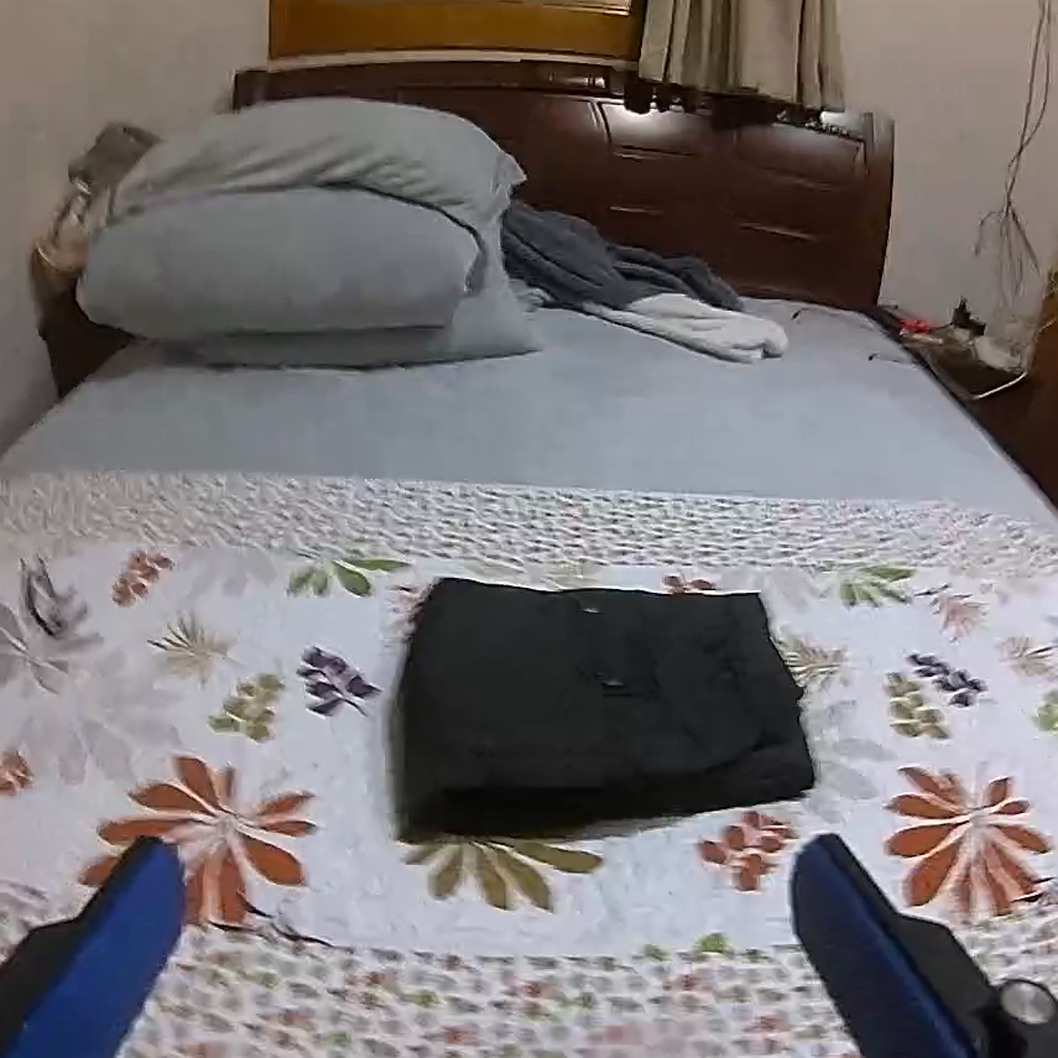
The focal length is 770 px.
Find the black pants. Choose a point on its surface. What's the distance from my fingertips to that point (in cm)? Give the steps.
Where the fingertips would meet: at (488, 839), depth ≈ 13.1 cm
Black pants: at (594, 698), depth ≈ 64.6 cm
Forward = object depth − fingertip depth = 64.6 − 13.1 = 51.5 cm
Right of the fingertips ≈ 8.9 cm
Down from the fingertips ≈ 1.4 cm
Straight-line distance = √(forward² + right² + down²) = √(51.5² + 8.9² + 1.4²) = 52.3 cm
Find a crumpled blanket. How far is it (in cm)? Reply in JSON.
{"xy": [644, 290], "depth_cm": 151.9}
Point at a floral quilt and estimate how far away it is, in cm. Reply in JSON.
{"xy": [51, 692], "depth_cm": 64.4}
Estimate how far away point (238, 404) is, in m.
1.176
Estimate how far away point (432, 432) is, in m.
1.111
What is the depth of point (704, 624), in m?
0.722
